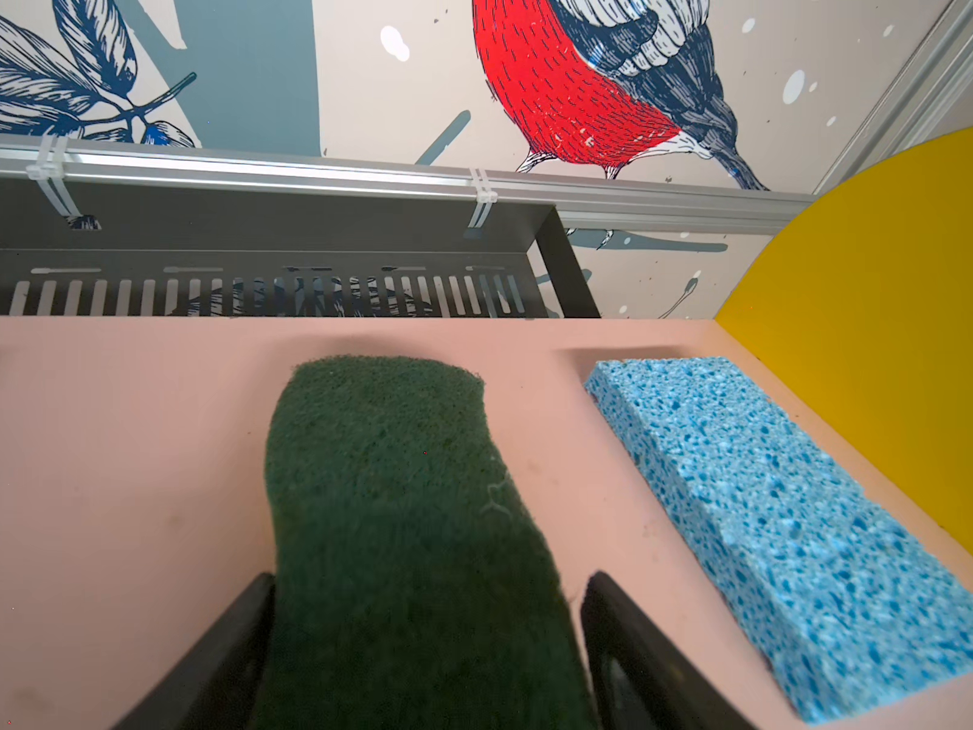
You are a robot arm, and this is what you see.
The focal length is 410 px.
Q: 160 millimeters forward along the gripper axis — would that still leave it short of the black slotted tray at <252, 239>? (Y/N)
A: Y
Q: left or right to line up w/ the black slotted tray at <252, 239>?
A: Left
Q: Need the vertical delta between the gripper's pointing axis and the black slotted tray at <252, 239> in tool coordinates. A rough figure will do.
A: 23 millimeters up
